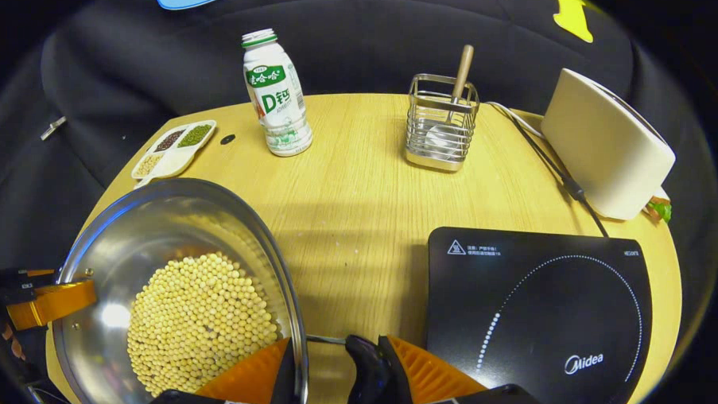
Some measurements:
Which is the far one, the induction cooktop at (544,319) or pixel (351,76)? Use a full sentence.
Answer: Of the induction cooktop at (544,319) and pixel (351,76), the one sitting further away is pixel (351,76).
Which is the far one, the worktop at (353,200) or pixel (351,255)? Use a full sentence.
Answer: Of the worktop at (353,200) and pixel (351,255), the one sitting further away is the worktop at (353,200).
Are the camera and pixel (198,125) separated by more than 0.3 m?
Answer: Yep.
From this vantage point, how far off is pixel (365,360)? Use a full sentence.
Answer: From the lens, pixel (365,360) is about 9.7 cm away.
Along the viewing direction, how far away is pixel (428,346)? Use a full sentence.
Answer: Looking through the camera, pixel (428,346) is about 12.8 cm away.
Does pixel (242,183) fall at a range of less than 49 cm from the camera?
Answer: Yep.
